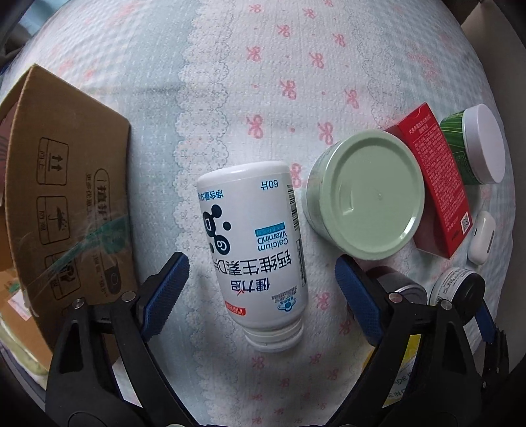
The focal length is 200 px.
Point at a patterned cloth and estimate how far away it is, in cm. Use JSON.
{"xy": [263, 82], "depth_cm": 12.3}
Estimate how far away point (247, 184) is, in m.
0.08
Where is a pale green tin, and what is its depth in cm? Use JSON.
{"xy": [367, 194], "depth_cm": 9.0}
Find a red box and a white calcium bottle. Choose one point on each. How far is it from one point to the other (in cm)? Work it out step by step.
Red box: pixel (434, 184), depth ≈ 9.0 cm
White calcium bottle: pixel (253, 253), depth ≈ 8.3 cm
Offset in the image plane ≈ 11.3 cm
Depth offset = 9.0 − 8.3 = 0.7 cm
Straight-line distance = √(offset in the image plane² + depth offset²) = √(11.3² + 0.7²) = 11.3 cm
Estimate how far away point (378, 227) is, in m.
0.09
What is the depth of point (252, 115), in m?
0.12
